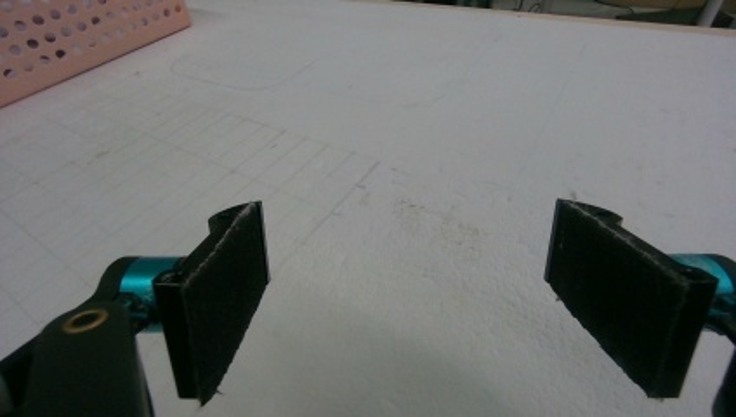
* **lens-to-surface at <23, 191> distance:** 9.6 inches
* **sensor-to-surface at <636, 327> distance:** 2.8 inches
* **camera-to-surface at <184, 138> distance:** 10.7 inches
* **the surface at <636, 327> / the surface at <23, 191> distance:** 12.8 inches
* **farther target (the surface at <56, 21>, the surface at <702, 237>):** the surface at <56, 21>
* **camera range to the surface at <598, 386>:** 5.0 inches
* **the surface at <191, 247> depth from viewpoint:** 7.5 inches
